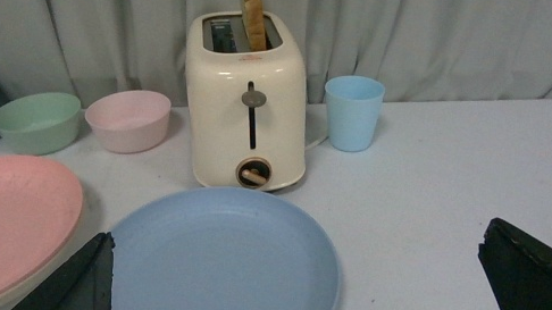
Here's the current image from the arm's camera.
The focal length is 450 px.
- To crop this photo so the light blue cup is cut out but the toaster stays in, which side should be trimmed: left or right?
A) left
B) right
- B
- With left and right reversed by mistake, which of the toaster or the light blue cup would be picked as 'the one on the left'?
A) the light blue cup
B) the toaster
- A
